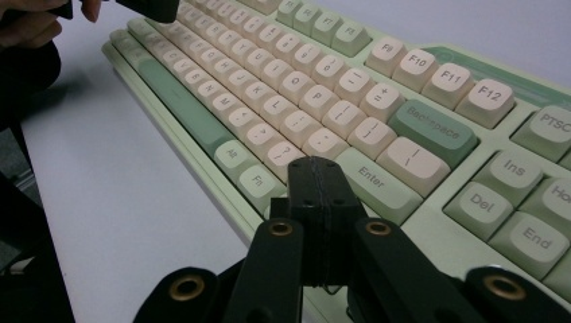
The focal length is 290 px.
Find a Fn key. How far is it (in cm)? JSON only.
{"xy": [259, 182], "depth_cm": 14.3}
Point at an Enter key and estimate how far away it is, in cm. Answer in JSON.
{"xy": [373, 179], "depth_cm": 12.9}
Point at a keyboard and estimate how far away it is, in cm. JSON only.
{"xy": [282, 81], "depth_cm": 17.9}
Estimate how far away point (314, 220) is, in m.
0.075
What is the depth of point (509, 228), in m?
0.107
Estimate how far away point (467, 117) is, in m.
0.138
